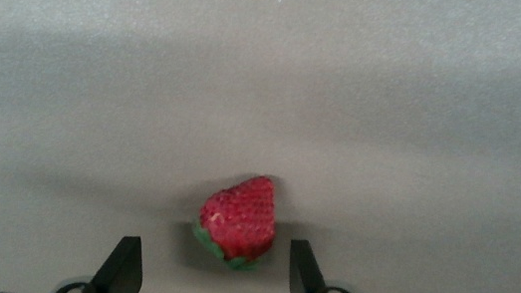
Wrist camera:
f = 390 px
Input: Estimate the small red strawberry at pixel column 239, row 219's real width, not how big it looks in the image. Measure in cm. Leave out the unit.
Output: 3.0
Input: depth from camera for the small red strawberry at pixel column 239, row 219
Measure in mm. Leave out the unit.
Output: 140
